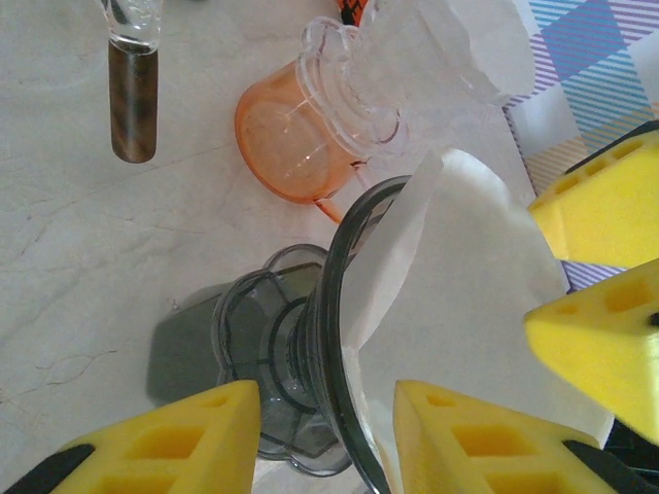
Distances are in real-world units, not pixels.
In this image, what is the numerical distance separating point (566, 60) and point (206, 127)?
59.6cm

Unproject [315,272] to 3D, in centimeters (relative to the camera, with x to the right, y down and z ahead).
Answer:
(-0.4, 1.1, 18.5)

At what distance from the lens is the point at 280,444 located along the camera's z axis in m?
0.156

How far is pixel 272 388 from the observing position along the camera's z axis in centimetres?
15.8

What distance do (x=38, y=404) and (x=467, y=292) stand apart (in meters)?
0.200

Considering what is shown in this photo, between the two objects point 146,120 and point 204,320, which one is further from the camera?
point 204,320

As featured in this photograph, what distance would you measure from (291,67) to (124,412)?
0.740ft

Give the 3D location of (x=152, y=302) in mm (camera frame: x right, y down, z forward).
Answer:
(-99, 31, 234)

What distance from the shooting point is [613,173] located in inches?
5.96

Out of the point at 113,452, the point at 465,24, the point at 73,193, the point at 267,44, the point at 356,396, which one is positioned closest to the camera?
the point at 113,452

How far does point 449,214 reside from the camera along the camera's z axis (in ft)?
0.418

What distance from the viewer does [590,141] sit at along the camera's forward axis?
610 millimetres

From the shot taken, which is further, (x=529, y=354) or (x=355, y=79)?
(x=355, y=79)

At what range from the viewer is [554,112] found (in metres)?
0.638

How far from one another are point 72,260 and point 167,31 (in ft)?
0.591

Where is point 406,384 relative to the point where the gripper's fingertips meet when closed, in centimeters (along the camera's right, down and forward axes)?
(1.7, -0.6, -0.7)

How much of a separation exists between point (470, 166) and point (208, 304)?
0.185m

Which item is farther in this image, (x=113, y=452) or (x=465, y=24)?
(x=465, y=24)

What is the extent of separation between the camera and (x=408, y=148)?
443mm

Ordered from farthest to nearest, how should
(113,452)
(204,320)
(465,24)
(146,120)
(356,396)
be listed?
(204,320) → (146,120) → (465,24) → (356,396) → (113,452)

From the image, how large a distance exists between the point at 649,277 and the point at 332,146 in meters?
0.193

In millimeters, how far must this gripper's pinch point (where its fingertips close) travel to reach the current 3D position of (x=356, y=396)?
7

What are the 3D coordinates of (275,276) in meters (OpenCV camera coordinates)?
(-0.021, 0.012, 0.173)

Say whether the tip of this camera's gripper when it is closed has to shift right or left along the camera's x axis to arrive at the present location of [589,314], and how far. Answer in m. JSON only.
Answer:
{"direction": "right", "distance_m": 0.066}

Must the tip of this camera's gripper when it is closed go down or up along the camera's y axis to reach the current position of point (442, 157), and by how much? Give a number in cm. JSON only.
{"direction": "up", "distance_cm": 6.2}

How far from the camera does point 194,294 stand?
25.0cm

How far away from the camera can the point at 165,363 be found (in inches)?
9.02
